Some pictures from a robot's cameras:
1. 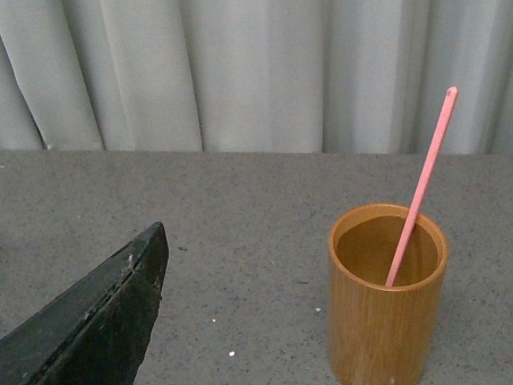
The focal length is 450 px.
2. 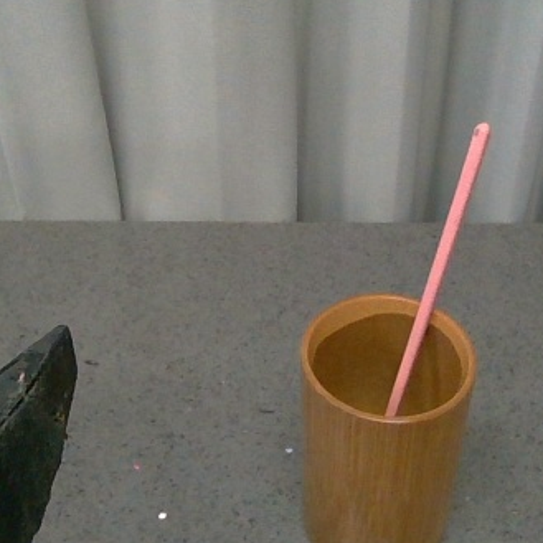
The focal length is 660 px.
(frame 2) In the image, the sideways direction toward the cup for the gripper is right.
